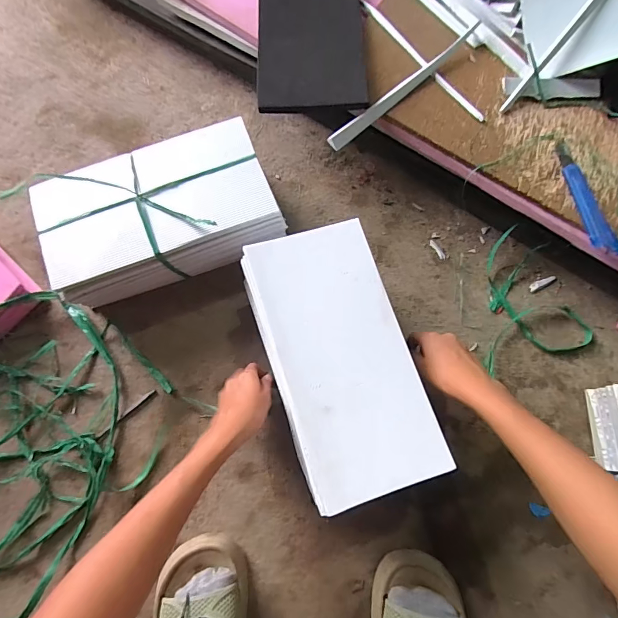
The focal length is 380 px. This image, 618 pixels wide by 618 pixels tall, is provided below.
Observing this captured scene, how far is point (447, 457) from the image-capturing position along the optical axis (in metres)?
0.377

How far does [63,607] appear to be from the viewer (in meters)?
0.253

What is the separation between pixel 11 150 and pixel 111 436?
0.515 meters

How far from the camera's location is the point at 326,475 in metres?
0.377

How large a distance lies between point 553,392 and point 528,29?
1.706ft

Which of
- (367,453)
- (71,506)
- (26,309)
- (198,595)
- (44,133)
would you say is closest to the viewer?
(367,453)

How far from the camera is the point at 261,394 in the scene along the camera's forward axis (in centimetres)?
44.1

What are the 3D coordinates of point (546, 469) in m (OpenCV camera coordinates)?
(0.190, 0.129, 0.308)

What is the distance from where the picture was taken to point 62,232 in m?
0.464

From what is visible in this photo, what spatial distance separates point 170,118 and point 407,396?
23.26 inches

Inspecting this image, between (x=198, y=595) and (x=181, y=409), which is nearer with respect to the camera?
(x=198, y=595)

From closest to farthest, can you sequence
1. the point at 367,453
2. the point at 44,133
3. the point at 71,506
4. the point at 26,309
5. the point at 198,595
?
the point at 367,453
the point at 198,595
the point at 71,506
the point at 26,309
the point at 44,133

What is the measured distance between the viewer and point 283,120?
0.644 metres

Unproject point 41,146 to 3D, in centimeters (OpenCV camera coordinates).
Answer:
(-44.9, -27.3, 64.5)

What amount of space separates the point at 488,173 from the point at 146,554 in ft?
1.837

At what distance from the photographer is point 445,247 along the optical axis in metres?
0.584

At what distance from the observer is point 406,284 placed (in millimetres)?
569

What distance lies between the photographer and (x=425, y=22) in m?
0.584

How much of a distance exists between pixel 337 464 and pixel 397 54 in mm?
559

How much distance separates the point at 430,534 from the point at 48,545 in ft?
1.591

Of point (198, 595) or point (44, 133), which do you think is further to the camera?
point (44, 133)

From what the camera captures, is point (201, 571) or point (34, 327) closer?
point (201, 571)

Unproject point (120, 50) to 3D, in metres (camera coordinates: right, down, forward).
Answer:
(-0.340, -0.466, 0.692)
